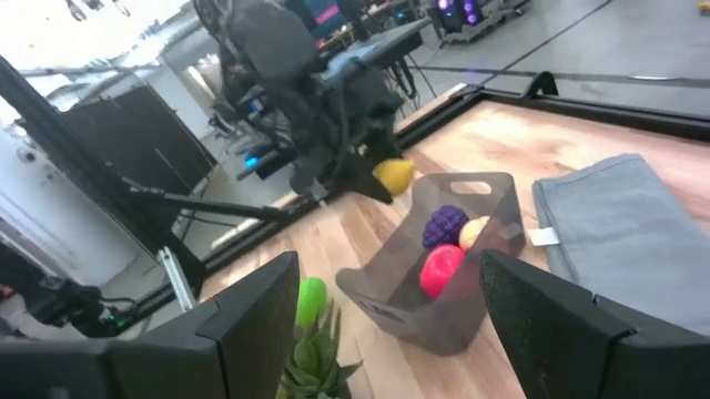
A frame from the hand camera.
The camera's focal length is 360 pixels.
1. To stop the green fruit near (312, 292) from being pushed sideways into the red fruit near (445, 258), which side of the green fruit near (312, 292) should a stopper go on, right or left, as the camera sees it?
Right
2. If the gripper visits the red fruit near (445, 258) and then comes home, is the outward part of the trip rightward as seen from the wrist camera?
Yes
